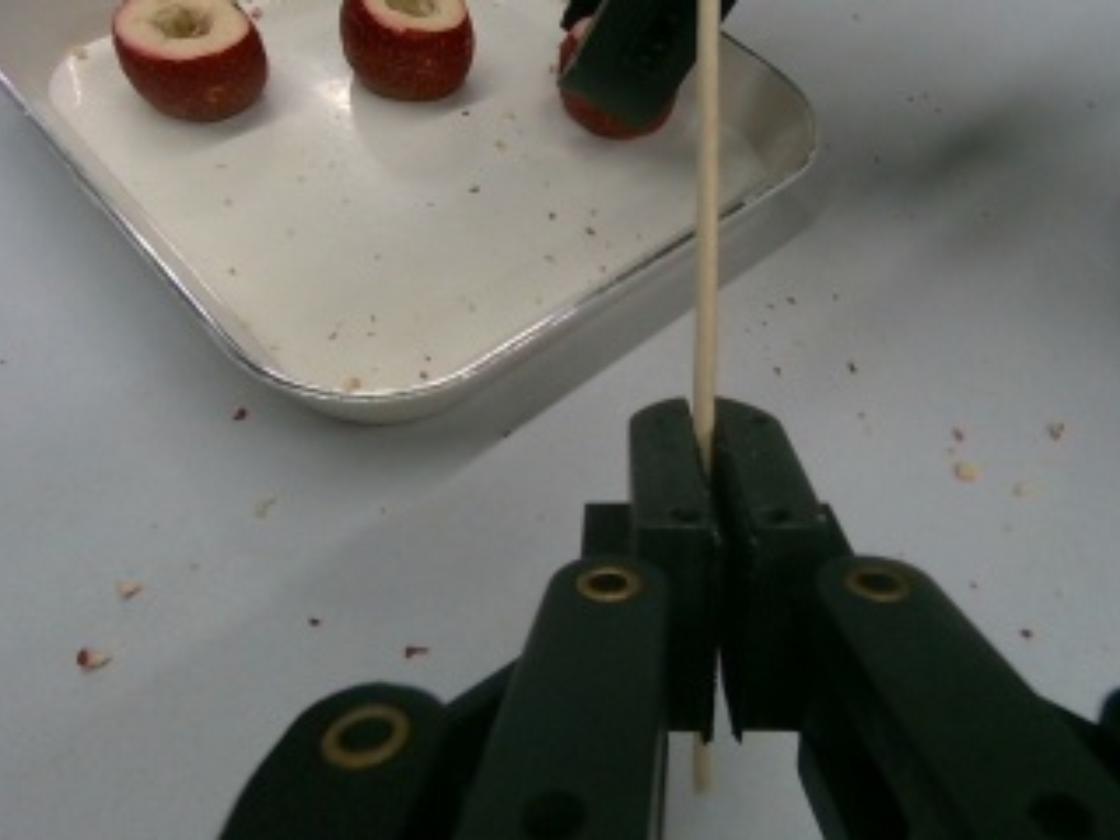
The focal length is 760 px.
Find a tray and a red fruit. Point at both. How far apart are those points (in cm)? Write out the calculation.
Tray: pixel (386, 236), depth ≈ 16.4 cm
Red fruit: pixel (411, 61), depth ≈ 17.6 cm
Difference in the image plane ≈ 4.4 cm
Depth difference = 17.6 - 16.4 = 1.2 cm
Straight-line distance = √(difference in the image plane² + depth difference²) = √(4.4² + 1.2²) = 4.6 cm
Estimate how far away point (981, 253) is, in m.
0.200
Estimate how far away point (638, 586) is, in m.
0.069
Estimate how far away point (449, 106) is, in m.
0.190
